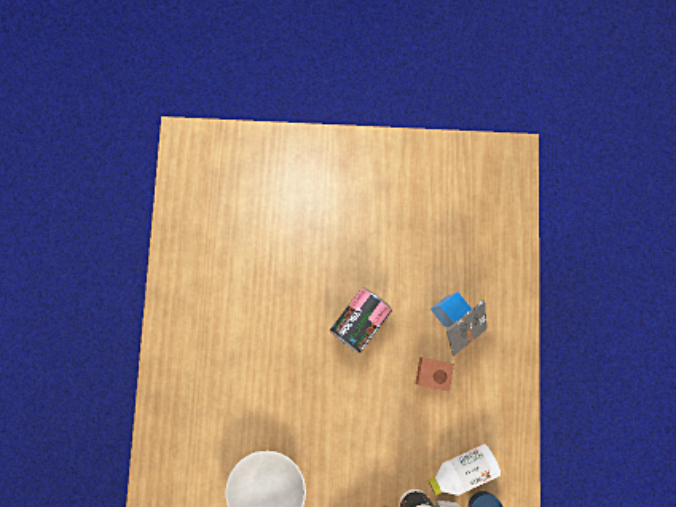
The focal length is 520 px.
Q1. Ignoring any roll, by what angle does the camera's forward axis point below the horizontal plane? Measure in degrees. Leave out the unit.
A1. 80

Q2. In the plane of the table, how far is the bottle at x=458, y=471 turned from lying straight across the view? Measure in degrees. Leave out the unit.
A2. 24

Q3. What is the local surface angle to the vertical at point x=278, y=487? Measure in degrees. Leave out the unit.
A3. 89

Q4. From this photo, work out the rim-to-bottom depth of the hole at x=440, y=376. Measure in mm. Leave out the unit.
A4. 13

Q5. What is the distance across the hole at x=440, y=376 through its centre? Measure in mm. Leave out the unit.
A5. 27

